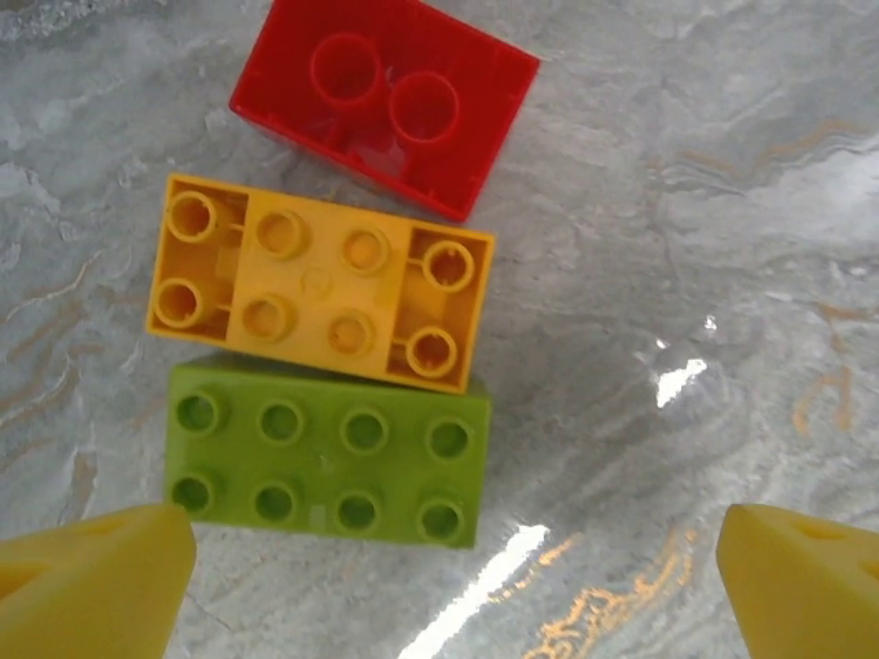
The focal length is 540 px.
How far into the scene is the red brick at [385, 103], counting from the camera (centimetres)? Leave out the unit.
9.9
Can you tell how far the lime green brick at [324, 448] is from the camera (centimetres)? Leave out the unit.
10.5
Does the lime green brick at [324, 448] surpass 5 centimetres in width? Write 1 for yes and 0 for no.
0
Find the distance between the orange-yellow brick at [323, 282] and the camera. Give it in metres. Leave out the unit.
0.102
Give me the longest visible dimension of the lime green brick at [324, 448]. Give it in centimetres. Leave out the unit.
6.3
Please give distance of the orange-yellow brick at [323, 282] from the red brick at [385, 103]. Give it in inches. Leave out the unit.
1.4
